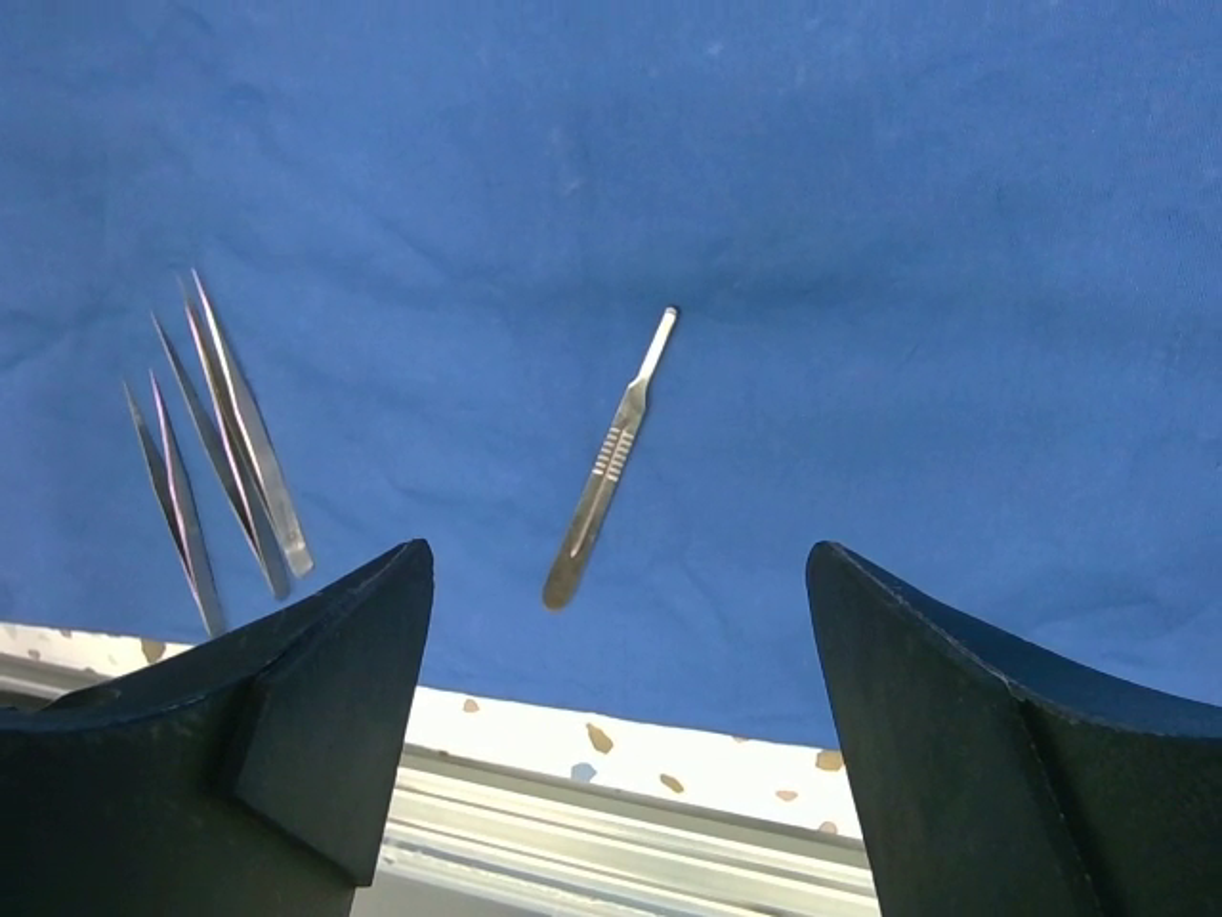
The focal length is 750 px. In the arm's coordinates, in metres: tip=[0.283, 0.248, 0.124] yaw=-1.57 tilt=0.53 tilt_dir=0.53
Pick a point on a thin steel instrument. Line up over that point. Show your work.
Thin steel instrument: at (608, 467)
Going straight down, the gripper lands at: (716, 396)
Gap right in the image ~ -0.037 m
Gap up in the image ~ -0.030 m
Image right, in the arm's axes = (cos(yaw), sin(yaw)) = (cos(-1.57), sin(-1.57)) = (0.001, -1.000)
Image up, in the arm's axes = (-sin(yaw), cos(yaw)) = (1.000, 0.001)
Move = gap right * image right + gap up * image up = -0.037 * (0.001, -1.000) + (-0.030) * (1.000, 0.001) = (-0.030, 0.037) m
Goal = tip + move = (0.283, 0.248) + (-0.030, 0.037) = (0.253, 0.285) m
Length of the move = sqrt((-0.030)**2 + 0.037**2) = 0.048 m
Lined up to begin with (within 0.02 m)? 0.048 >= 0.02, so no
